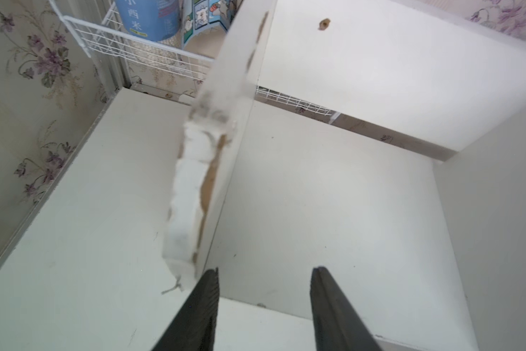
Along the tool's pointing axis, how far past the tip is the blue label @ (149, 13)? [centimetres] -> 18.6 cm
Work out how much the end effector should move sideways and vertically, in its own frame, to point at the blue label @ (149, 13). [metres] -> 0.109 m left; 0.088 m up
